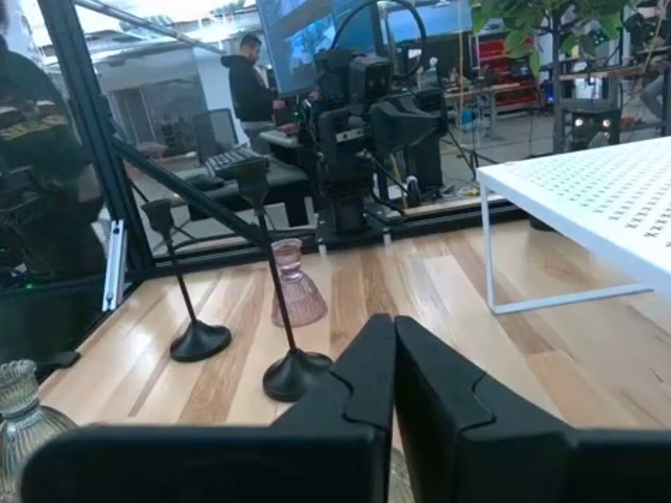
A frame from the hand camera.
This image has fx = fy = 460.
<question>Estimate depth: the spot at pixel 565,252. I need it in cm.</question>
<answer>61 cm</answer>
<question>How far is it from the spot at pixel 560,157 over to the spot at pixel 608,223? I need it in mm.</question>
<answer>198 mm</answer>
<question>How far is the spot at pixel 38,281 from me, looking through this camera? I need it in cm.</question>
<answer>83 cm</answer>
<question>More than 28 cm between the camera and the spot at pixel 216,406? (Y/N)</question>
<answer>Y</answer>
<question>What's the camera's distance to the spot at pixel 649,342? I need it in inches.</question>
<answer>15 in</answer>
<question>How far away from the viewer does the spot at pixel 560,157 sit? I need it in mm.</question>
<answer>423 mm</answer>
